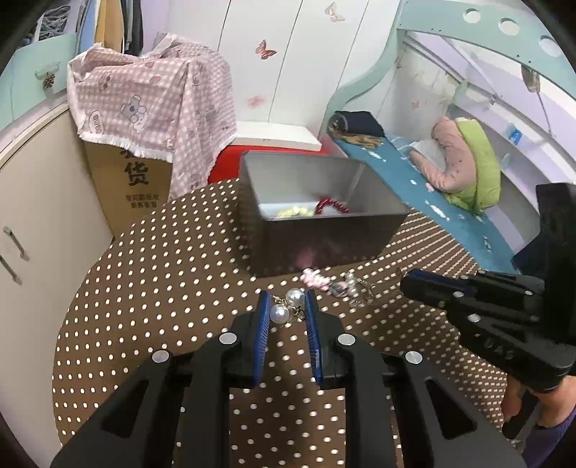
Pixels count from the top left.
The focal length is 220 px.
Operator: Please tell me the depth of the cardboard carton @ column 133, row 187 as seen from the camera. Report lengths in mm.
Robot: 698mm.
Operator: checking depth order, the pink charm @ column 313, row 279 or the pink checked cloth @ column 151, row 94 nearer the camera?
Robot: The pink charm.
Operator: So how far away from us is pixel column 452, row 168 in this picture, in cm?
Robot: 107.4cm.
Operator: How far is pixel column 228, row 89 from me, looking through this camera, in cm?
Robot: 95.5cm.
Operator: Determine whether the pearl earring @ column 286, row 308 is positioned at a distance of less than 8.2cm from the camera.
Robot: No.
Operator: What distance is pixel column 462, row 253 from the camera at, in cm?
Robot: 29.0cm.
